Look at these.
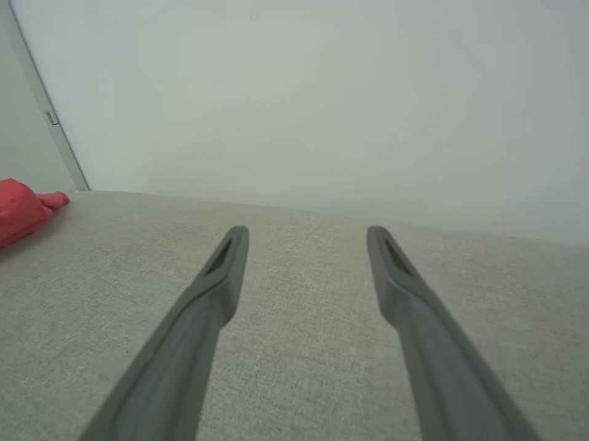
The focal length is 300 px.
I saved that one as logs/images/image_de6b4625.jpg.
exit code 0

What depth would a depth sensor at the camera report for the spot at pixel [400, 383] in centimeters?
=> 16.4 centimeters
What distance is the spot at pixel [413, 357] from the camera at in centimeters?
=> 6.9 centimeters
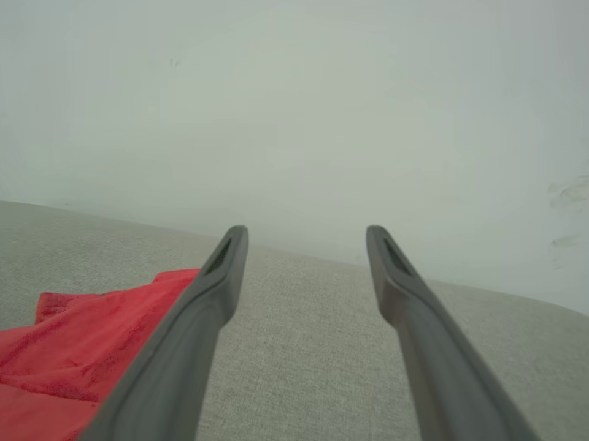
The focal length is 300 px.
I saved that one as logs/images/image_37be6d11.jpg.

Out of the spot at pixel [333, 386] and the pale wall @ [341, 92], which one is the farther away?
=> the pale wall @ [341, 92]
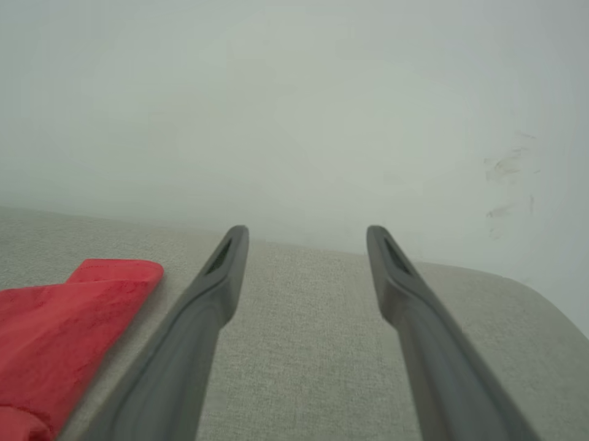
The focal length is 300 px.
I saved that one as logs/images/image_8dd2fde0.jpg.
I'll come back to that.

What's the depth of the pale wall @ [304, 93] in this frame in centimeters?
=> 50.6 centimeters
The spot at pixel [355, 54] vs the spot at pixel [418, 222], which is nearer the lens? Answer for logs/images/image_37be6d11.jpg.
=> the spot at pixel [355, 54]
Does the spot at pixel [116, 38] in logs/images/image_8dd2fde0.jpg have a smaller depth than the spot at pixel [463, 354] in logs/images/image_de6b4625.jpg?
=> no
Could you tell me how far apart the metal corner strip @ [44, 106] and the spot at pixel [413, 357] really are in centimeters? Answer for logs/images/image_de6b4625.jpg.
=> 105.5 centimeters
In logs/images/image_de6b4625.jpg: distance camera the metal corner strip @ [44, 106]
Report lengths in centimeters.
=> 78.9 centimeters
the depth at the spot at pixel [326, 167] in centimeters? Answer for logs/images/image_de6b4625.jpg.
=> 55.2 centimeters
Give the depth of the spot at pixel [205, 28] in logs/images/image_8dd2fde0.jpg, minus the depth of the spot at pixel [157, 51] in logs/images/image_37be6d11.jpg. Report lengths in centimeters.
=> -8.8 centimeters
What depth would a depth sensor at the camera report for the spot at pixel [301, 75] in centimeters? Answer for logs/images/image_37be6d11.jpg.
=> 52.1 centimeters
